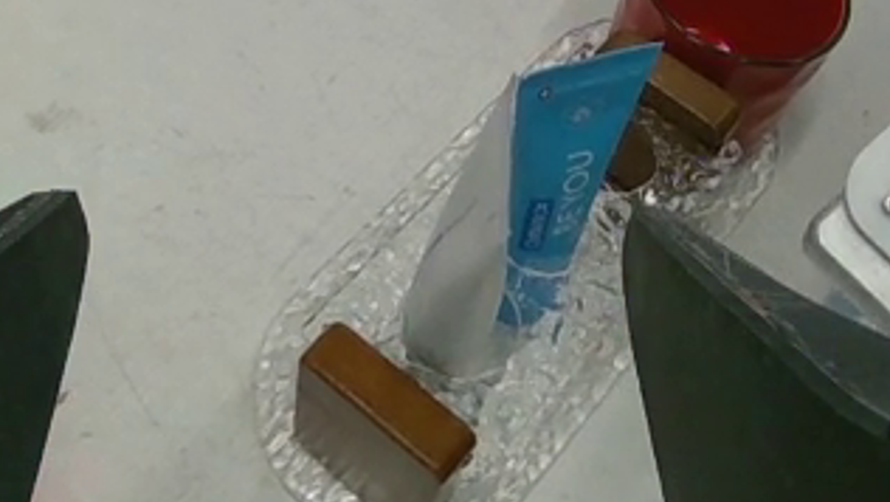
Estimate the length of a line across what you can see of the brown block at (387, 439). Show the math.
Physical size ≈ 5.9 cm
Opposite edges: (298, 363), (444, 488)
Apparent size = sqrt((444 - 298)^2 + (488 - 363)^2) = 192 px
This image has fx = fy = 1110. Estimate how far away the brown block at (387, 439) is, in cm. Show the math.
Depth = focal length * physical size / apparent size = 1110 * 5.9 / 192 = 34.1 cm
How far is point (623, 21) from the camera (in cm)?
47.2
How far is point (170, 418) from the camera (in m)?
0.415
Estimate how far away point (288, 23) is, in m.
0.531
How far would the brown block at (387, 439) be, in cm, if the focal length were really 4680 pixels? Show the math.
Depth = focal length * physical size / apparent size = 4680 * 5.9 / 192 = 143.8 cm
